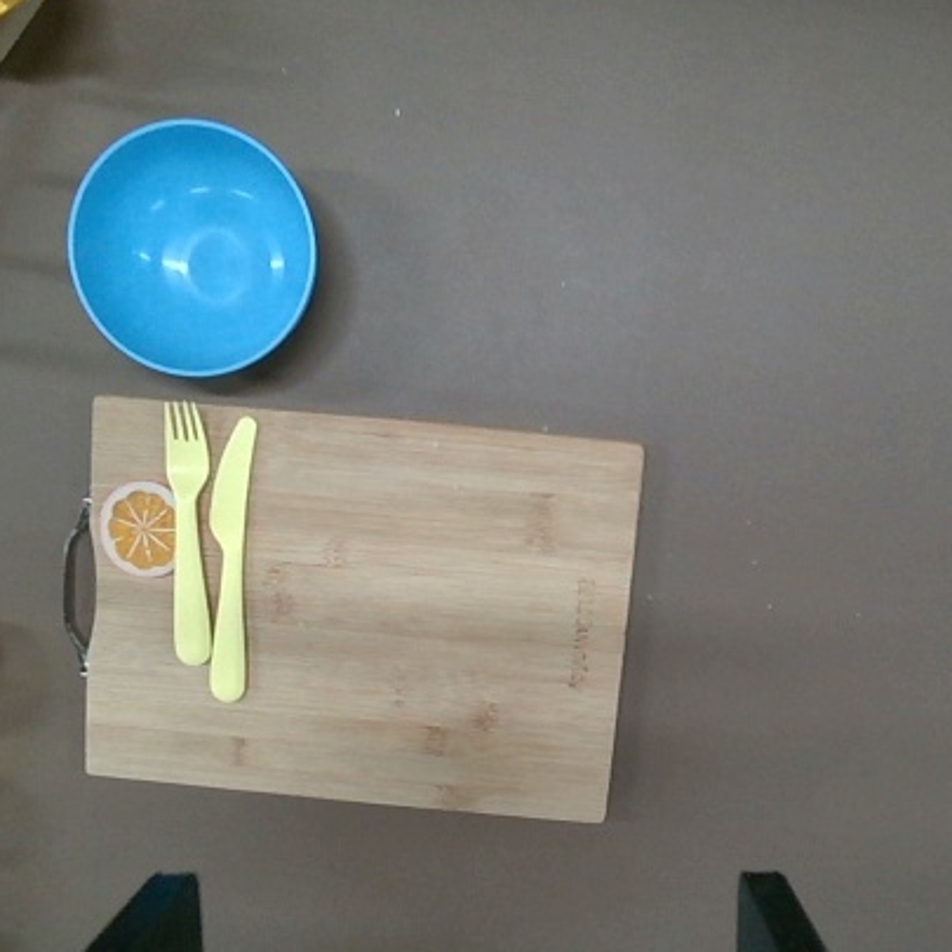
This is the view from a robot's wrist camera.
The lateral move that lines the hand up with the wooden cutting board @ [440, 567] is 44 millimetres to the left.
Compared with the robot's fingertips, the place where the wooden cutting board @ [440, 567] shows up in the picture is higher.
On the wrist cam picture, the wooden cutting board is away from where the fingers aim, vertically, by 16 millimetres up.
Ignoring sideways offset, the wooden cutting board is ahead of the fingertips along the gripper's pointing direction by 389 millimetres.
